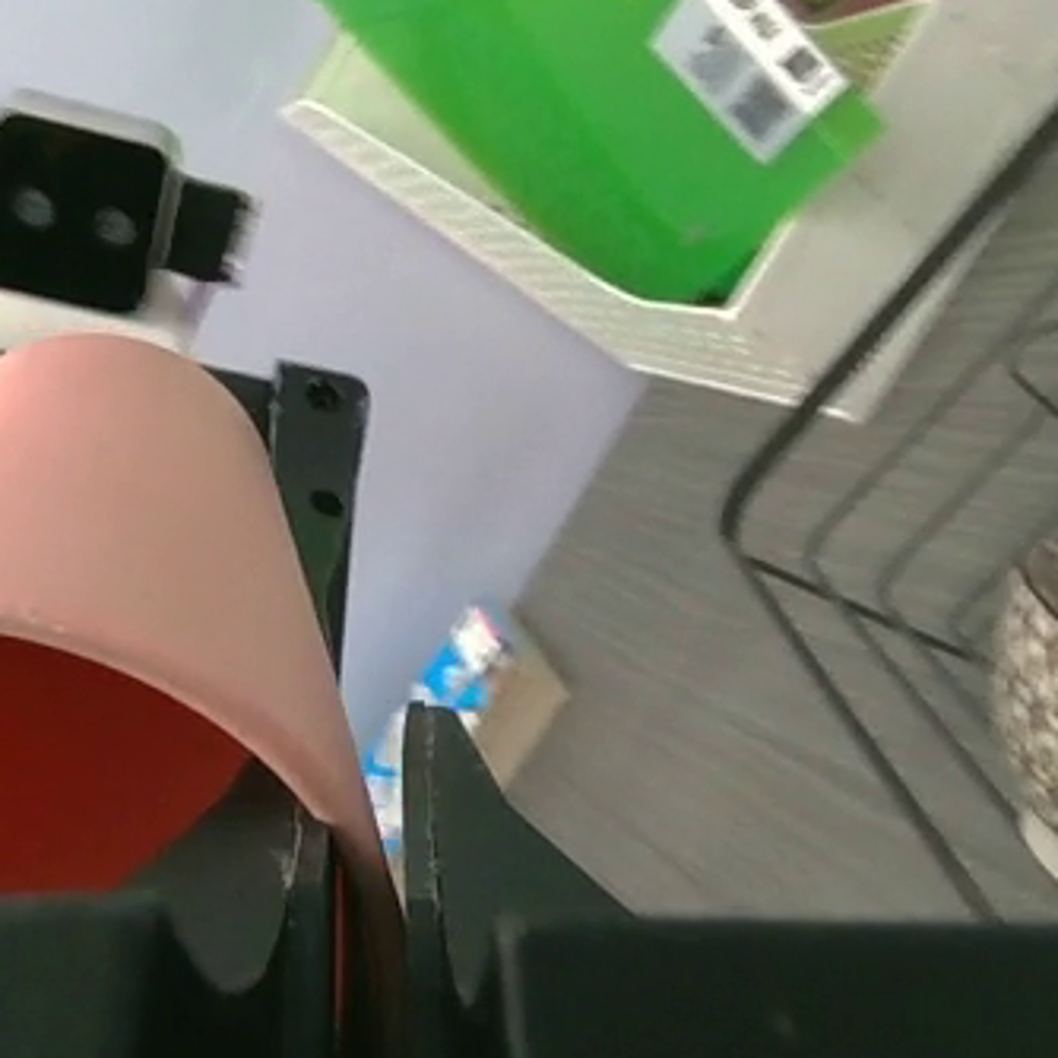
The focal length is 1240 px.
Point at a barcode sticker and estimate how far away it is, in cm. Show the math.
Pixel: (733, 45)
Endpoints: (702, 96), (787, 16)
Size in the image = sqrt((787 - 702)^2 + (96 - 16)^2) = 117 px
True size ≈ 4.7 cm
Distance = focal length * true size / size in the image = 1240 * 4.7 / 117 = 49.8 cm
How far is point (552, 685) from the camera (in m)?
0.68
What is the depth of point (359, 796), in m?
0.11
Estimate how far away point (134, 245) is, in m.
0.29
